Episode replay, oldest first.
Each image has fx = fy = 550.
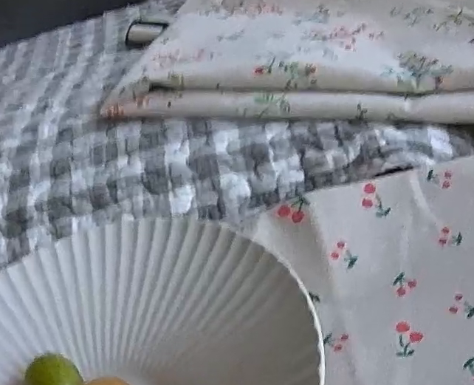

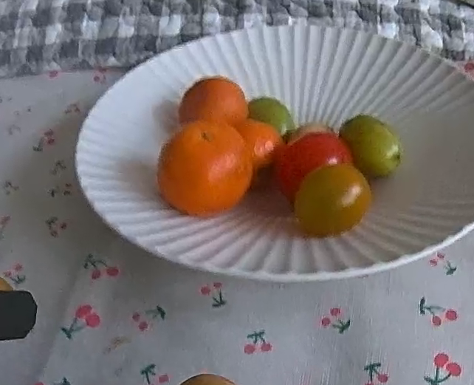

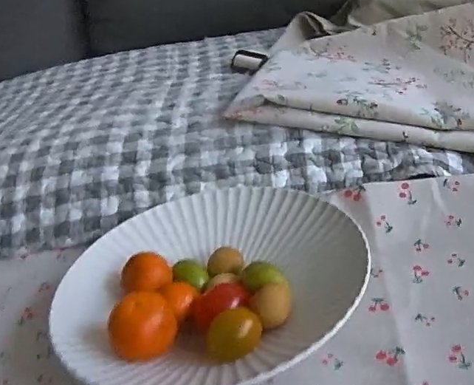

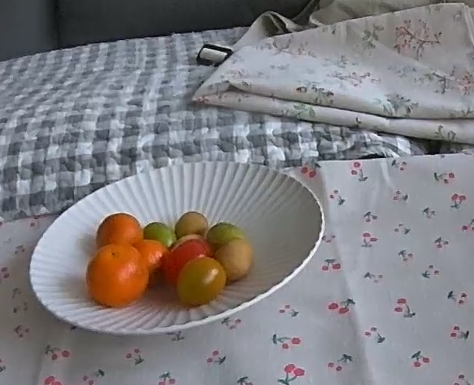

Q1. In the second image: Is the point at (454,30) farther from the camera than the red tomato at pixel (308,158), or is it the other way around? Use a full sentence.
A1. Comparing how far the point at (454,30) and the red tomato at pixel (308,158) are from the camera, the farther is the point at (454,30).

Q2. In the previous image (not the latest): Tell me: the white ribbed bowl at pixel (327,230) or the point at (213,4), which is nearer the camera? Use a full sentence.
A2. Comparing the white ribbed bowl at pixel (327,230) with the point at (213,4), the nearer to the camera is the white ribbed bowl at pixel (327,230).

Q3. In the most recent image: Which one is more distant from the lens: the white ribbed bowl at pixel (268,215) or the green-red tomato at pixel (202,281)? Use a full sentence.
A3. Between the white ribbed bowl at pixel (268,215) and the green-red tomato at pixel (202,281), the more distant from the lens is the white ribbed bowl.

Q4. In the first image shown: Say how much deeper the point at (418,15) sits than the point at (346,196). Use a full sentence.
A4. Seen from the camera, the point at (418,15) lies further off than the point at (346,196) by about 10.4 cm.

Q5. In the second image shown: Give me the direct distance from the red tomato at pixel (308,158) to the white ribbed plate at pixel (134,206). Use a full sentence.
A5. A straight line from the red tomato at pixel (308,158) to the white ribbed plate at pixel (134,206) would be 8.2 cm long.

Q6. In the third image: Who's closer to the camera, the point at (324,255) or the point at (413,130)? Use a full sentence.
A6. Of the point at (324,255) and the point at (413,130), the shallower in depth is the point at (324,255).

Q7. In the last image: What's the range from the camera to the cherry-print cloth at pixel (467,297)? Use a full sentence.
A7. The camera is separated from the cherry-print cloth at pixel (467,297) by 34.7 cm.

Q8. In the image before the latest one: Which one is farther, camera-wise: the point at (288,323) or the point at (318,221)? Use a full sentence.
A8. Between the point at (288,323) and the point at (318,221), the one lying at greater depth is the point at (318,221).

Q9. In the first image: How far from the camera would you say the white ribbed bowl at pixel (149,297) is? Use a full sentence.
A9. The white ribbed bowl at pixel (149,297) has a depth from the camera of 26.6 cm.

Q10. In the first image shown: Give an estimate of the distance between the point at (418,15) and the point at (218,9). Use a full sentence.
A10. In the real scene, the point at (418,15) and the point at (218,9) are separated by 18.6 cm, point to point.

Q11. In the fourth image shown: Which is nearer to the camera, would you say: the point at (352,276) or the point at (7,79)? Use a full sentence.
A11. Of the point at (352,276) and the point at (7,79), the one in front from the camera's view is the point at (352,276).

